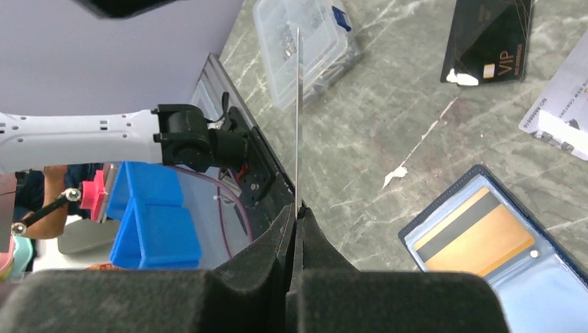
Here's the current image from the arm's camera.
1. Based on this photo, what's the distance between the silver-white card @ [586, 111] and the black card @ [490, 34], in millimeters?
They're about 101 millimeters apart.
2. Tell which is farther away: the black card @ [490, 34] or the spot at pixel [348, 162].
The spot at pixel [348, 162] is farther.
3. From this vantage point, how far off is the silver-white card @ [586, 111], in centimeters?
It's about 22.3 centimeters away.
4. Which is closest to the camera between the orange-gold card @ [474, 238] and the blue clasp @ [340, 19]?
The orange-gold card is closer.
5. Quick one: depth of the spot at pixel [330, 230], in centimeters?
It's about 40.6 centimeters away.
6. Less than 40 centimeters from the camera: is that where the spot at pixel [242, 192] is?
nope
